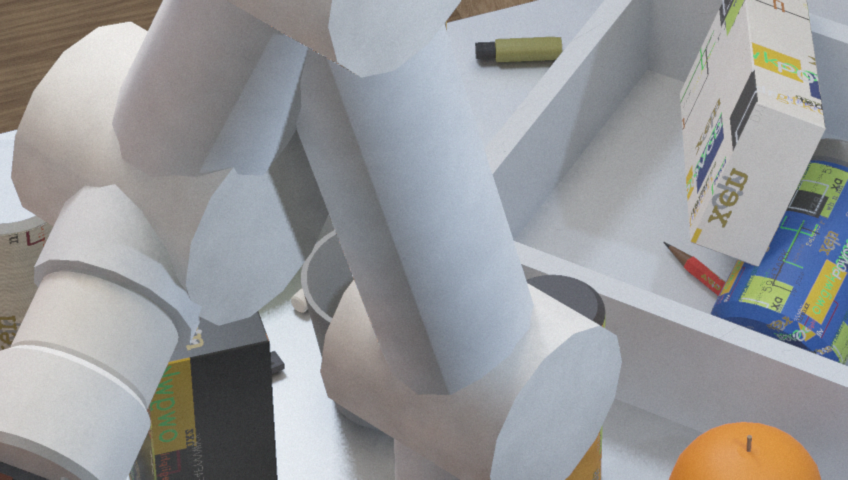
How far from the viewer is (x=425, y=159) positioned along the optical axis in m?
1.692

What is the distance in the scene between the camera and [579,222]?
2240 mm

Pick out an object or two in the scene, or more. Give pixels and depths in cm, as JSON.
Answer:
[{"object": "plug", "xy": [520, 49], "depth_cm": 233.7}]

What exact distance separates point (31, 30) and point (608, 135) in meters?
1.394

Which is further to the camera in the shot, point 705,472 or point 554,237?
point 554,237

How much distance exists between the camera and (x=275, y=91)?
1640mm

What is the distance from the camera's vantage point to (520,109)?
7.224ft

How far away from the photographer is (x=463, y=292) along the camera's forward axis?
1775mm

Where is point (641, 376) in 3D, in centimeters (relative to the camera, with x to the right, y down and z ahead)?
(11.7, 7.3, 212.1)

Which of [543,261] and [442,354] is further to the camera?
[543,261]

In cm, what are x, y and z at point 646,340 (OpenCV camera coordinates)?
(11.8, 5.3, 210.1)

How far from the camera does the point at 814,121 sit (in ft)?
6.766

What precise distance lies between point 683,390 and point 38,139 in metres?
0.506

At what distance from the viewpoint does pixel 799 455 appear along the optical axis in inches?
79.50

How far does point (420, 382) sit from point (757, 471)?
0.244 meters

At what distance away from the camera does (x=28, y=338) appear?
1.688m

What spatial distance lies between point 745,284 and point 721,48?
160 millimetres

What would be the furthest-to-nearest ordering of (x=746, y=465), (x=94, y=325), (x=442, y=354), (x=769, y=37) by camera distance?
(x=769, y=37)
(x=746, y=465)
(x=442, y=354)
(x=94, y=325)
